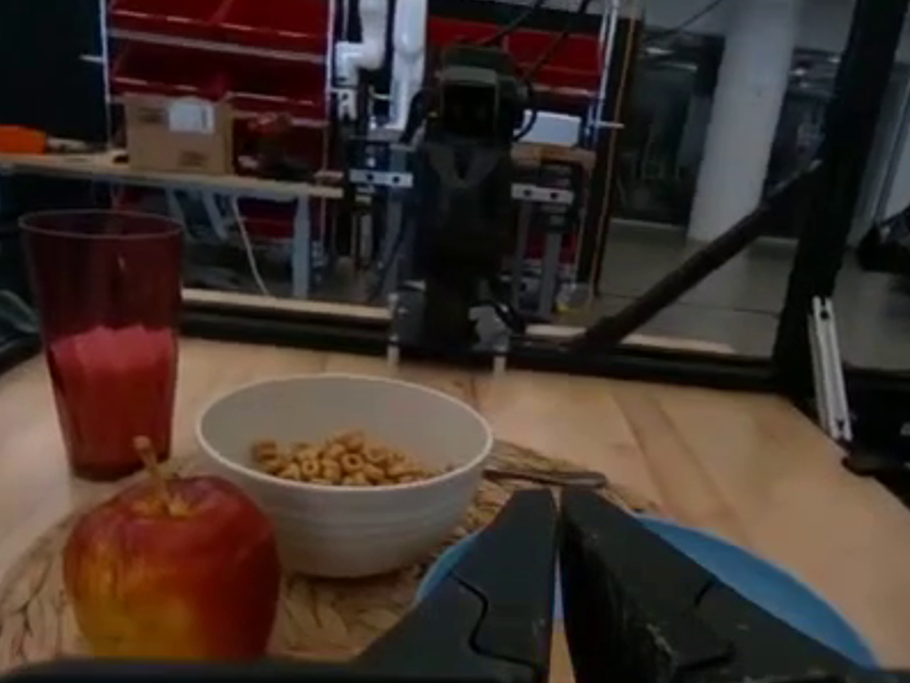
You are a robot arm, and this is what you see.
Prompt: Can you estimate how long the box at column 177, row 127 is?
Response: Best guess, 0.34 meters.

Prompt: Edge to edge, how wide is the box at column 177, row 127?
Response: Maybe 0.23 meters.

